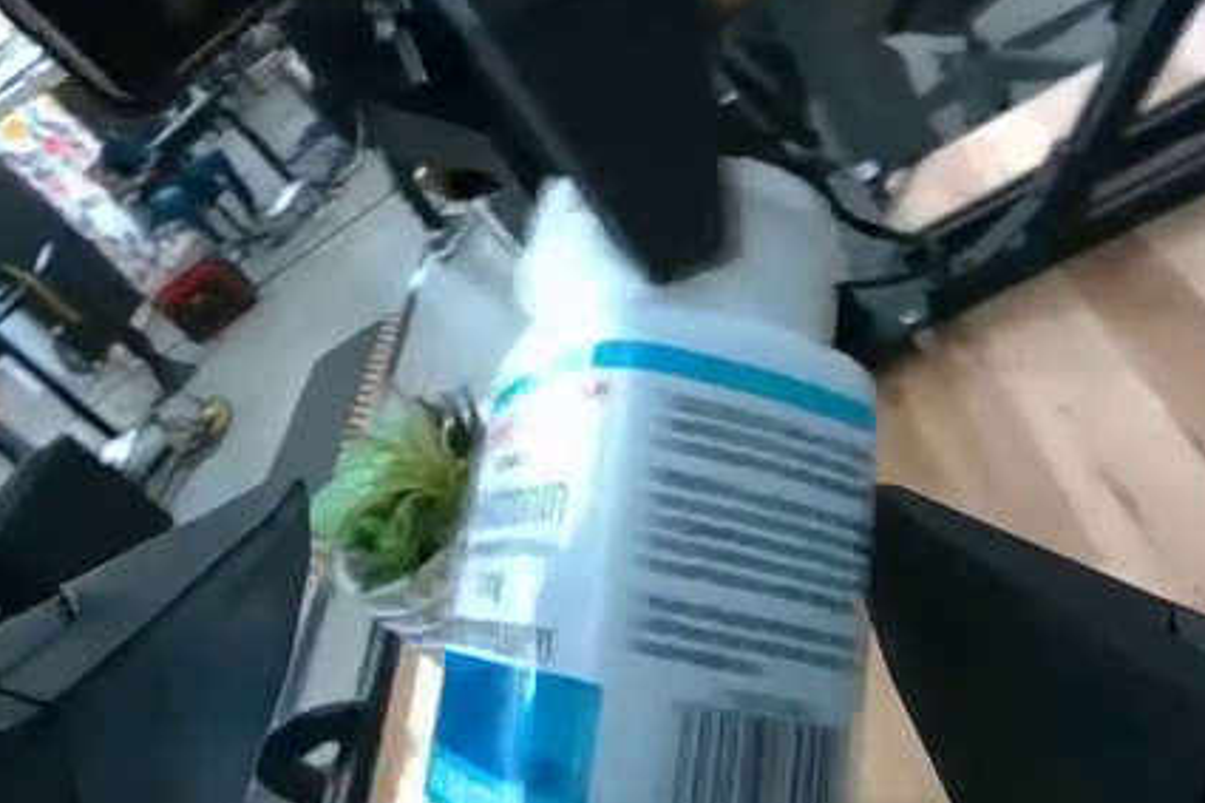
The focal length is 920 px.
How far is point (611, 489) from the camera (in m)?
0.091
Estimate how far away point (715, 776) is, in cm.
8.4
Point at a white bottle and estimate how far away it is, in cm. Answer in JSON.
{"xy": [656, 634], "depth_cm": 8.6}
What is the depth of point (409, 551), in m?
0.507
